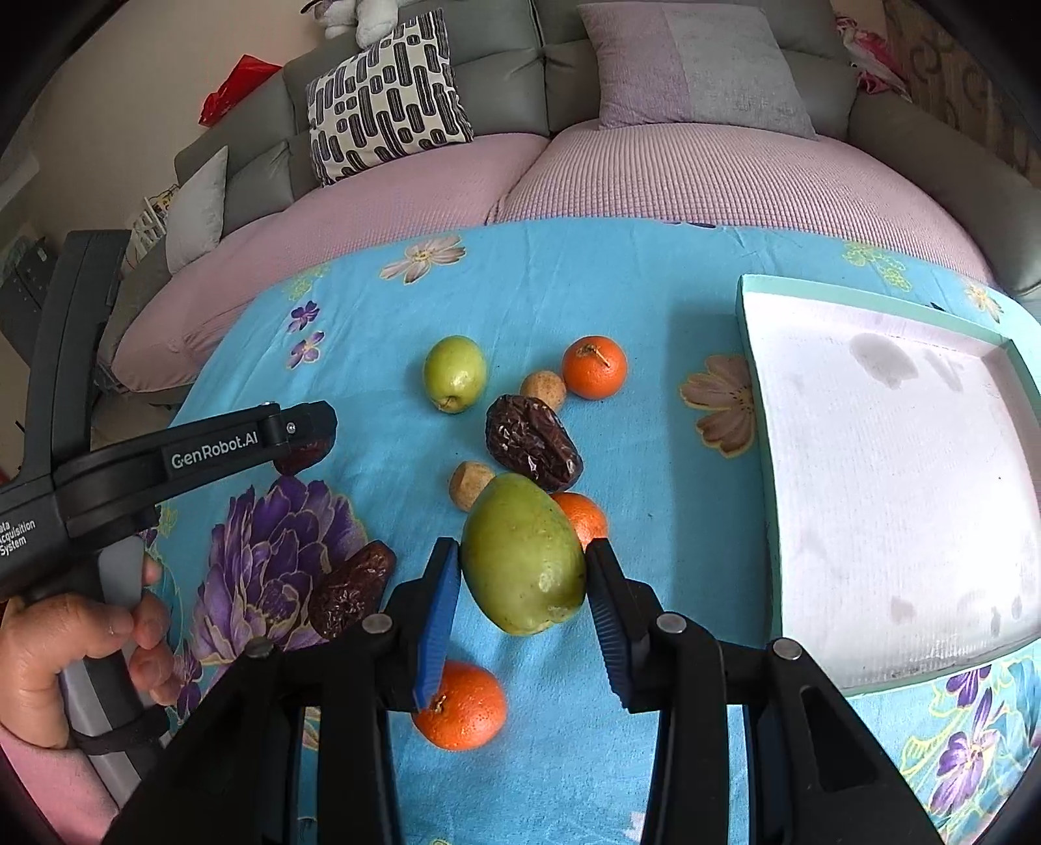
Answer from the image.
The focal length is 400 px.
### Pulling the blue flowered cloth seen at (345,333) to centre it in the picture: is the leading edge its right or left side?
right

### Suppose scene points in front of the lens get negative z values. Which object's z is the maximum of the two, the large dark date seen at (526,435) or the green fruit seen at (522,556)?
the green fruit

